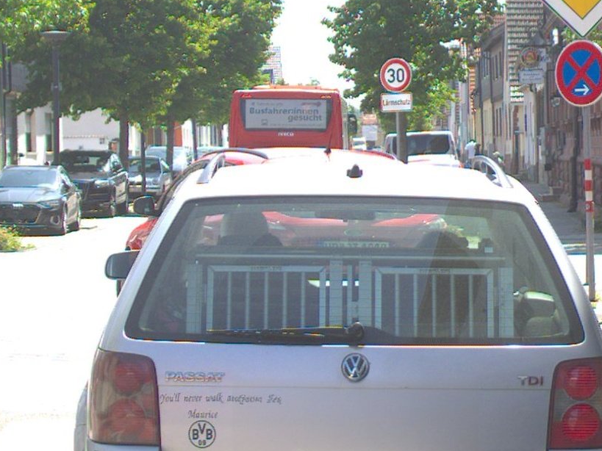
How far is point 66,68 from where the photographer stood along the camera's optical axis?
2616 inches

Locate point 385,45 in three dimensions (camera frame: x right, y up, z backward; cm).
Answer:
(151, 321, -4500)

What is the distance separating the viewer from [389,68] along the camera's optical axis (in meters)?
45.6

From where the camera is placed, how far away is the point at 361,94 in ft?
180

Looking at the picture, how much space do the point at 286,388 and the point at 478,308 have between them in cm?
80

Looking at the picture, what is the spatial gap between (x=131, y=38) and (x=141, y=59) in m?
1.37

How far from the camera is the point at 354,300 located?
24.3 feet

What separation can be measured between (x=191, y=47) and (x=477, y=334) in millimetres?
60991

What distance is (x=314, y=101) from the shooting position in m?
54.8

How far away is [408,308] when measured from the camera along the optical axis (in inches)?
298

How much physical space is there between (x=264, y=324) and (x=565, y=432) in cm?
95

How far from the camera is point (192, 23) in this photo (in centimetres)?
6838

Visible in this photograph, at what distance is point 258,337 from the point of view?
726 cm

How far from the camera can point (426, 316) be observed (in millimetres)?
7521

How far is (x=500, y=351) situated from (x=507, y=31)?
38.9 meters

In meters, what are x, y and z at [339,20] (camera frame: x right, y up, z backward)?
(0.70, 3.70, -45.70)

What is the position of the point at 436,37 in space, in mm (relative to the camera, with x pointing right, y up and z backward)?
(2386, 3306, -44467)

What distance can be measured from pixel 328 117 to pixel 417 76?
33.9ft
